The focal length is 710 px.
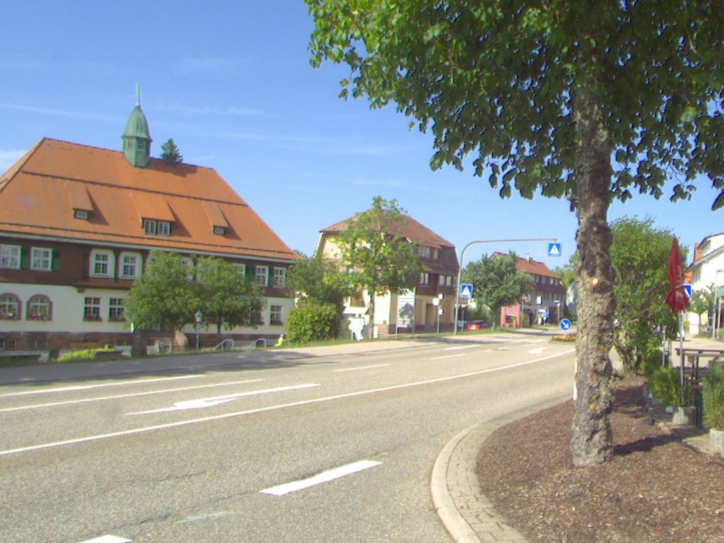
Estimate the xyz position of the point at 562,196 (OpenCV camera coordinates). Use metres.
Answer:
(2.15, -0.78, 7.38)

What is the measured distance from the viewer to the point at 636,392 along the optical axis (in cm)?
1240

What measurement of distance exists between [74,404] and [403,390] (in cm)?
581

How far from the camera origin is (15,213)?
59621 millimetres

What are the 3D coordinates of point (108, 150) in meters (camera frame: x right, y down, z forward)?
(-22.77, -10.49, 69.50)

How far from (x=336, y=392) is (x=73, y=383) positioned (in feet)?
17.9

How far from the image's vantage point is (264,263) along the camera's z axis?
70780 mm

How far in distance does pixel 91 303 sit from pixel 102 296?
1002 mm

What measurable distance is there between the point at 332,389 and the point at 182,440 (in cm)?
566

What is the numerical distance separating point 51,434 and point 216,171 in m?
68.0

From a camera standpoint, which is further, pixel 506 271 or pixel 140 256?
pixel 140 256

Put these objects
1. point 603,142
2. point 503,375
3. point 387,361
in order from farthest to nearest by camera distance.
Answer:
point 387,361
point 503,375
point 603,142

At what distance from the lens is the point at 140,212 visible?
6582cm

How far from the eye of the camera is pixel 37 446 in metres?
8.51

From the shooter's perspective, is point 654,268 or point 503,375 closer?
point 654,268

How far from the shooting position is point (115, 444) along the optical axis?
339 inches

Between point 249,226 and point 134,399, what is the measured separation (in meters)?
60.8

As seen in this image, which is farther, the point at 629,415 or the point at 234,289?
the point at 234,289

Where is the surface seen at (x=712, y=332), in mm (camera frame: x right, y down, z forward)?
(32405, 5339, 61398)

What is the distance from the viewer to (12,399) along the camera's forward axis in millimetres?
12544

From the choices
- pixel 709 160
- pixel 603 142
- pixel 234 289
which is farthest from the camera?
pixel 234 289

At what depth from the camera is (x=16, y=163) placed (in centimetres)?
6712

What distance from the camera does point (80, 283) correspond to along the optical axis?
60755 mm
